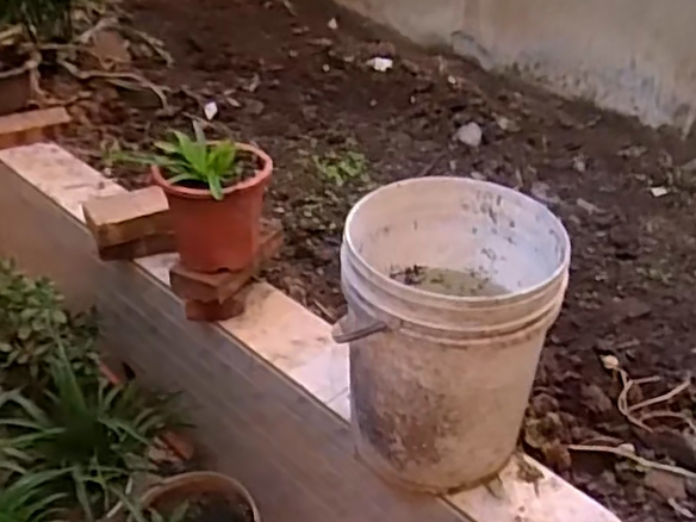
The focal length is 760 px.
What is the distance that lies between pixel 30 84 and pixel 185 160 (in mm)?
1005

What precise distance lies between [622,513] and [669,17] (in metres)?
1.459

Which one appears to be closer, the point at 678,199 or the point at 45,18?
the point at 678,199

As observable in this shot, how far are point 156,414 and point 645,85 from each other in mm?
1618

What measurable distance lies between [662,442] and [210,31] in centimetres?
210.7

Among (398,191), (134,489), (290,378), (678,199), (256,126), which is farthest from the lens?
(256,126)

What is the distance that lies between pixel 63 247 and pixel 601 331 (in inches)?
51.29

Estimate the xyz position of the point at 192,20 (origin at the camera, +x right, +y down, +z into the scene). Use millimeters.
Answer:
(-559, -864, 2737)

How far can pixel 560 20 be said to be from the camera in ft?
7.569

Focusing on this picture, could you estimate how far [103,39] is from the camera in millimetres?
2383

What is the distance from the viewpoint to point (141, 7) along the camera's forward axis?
2.712 metres

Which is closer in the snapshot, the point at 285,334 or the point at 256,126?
the point at 285,334

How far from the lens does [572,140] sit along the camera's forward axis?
86.75 inches

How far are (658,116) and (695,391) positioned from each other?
3.830 ft

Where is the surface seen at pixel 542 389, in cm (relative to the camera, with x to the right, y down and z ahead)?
(32.9, 21.6, 127.0)

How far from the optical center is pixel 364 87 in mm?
2474

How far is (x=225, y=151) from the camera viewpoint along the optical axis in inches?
51.70

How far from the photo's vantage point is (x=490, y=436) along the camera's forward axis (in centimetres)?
103.8

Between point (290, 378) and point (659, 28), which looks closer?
point (290, 378)

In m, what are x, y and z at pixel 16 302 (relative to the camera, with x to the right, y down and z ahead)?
(-0.681, 0.084, 1.571)

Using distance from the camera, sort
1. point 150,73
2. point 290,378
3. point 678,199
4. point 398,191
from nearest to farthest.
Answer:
point 398,191 → point 290,378 → point 678,199 → point 150,73

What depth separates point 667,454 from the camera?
3.861ft

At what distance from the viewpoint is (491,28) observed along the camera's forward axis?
2.506m
